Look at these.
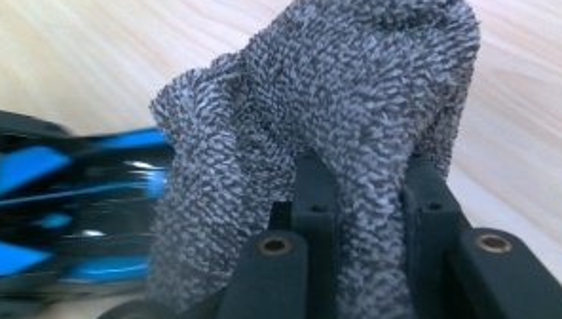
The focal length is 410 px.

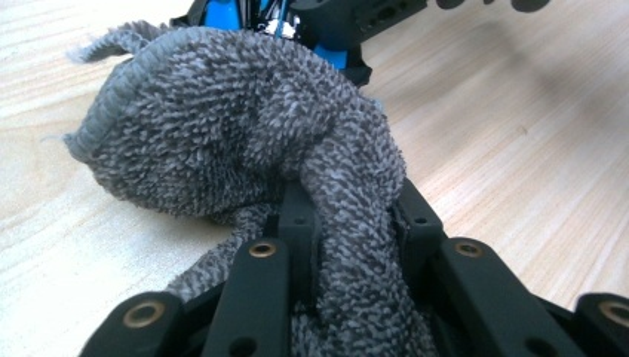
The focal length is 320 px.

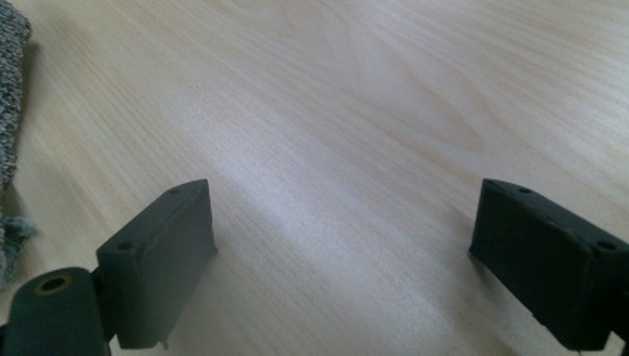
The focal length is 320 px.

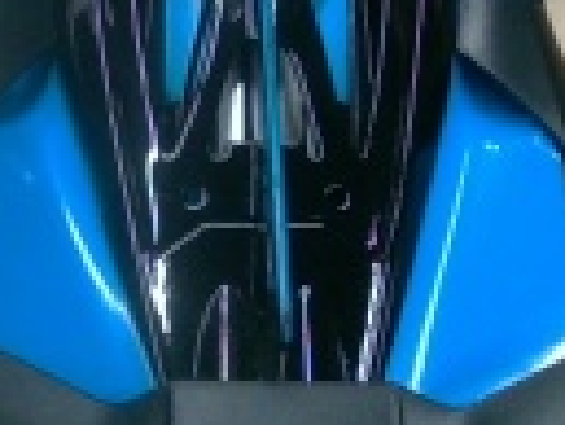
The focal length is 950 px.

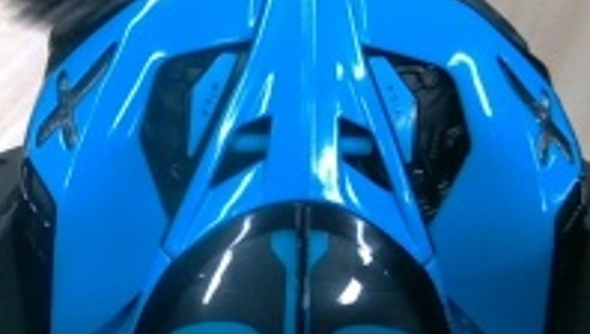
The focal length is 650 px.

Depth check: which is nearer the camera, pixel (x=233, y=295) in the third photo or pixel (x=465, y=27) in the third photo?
Pixel (x=233, y=295) in the third photo is closer.
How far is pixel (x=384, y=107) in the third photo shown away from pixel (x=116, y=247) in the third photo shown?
About 0.103 m apart.
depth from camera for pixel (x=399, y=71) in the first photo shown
Somewhere near 0.078 m.
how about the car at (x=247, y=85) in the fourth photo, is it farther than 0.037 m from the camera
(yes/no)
yes
